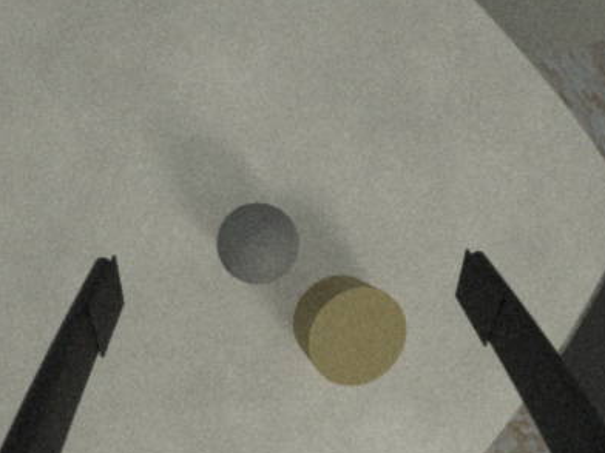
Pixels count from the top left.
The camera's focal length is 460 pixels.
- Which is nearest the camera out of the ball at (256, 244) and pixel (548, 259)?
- the ball at (256, 244)
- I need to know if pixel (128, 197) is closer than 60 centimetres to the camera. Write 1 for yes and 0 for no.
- 1
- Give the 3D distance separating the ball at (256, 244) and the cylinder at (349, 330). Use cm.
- 6.5 centimetres
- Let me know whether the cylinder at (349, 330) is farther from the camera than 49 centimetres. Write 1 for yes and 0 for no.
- 0
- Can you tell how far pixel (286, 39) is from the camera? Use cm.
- 23.9 centimetres
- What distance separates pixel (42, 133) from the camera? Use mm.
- 211 millimetres
